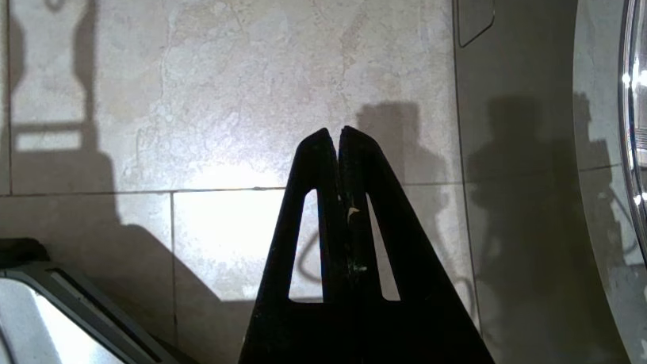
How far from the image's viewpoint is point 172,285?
633mm

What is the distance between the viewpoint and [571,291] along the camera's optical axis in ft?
1.278

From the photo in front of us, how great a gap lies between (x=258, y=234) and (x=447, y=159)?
25.4 cm

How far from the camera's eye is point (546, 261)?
1.408 ft

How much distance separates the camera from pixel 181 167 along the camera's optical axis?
630 mm

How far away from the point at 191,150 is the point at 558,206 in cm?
41.7

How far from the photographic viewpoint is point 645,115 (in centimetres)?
29.0

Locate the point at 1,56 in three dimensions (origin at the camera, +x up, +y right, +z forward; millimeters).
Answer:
(157, -404, 612)

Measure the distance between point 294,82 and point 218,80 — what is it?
9.5 centimetres

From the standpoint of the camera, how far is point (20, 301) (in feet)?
1.228

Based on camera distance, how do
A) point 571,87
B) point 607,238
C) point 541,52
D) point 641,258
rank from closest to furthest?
point 641,258 → point 607,238 → point 571,87 → point 541,52

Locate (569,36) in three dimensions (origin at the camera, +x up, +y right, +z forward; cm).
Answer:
(10.2, 17.2, 36.4)

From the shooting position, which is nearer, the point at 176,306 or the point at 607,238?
the point at 607,238

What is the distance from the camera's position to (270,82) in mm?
633

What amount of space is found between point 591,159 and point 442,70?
1.090 feet

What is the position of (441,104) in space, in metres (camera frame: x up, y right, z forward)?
(0.098, 0.146, 0.646)

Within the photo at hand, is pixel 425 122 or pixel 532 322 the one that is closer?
pixel 532 322

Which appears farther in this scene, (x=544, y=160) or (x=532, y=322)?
(x=532, y=322)

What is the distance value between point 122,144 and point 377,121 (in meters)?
0.320

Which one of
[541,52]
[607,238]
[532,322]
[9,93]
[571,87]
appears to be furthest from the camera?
[9,93]

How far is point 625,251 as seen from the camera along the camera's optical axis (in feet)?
1.010

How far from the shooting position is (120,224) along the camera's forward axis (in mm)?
627

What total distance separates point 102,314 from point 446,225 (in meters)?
0.412
